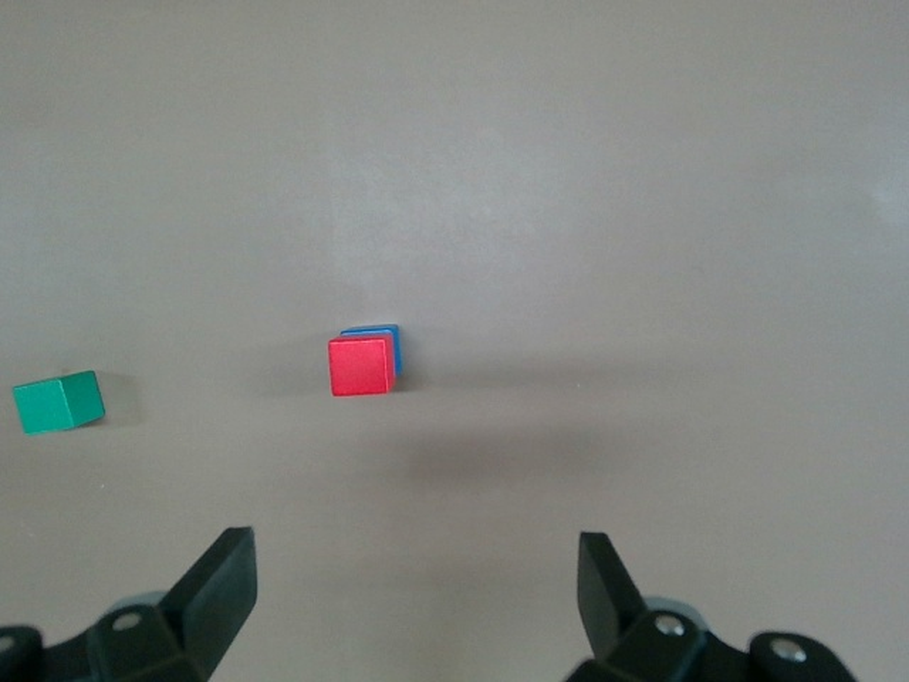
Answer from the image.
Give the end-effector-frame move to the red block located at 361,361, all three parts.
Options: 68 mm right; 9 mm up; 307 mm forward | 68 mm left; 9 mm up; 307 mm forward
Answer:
68 mm left; 9 mm up; 307 mm forward
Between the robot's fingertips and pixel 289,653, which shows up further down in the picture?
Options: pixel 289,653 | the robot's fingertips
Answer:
pixel 289,653
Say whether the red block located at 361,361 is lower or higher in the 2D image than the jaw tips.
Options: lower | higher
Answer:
higher
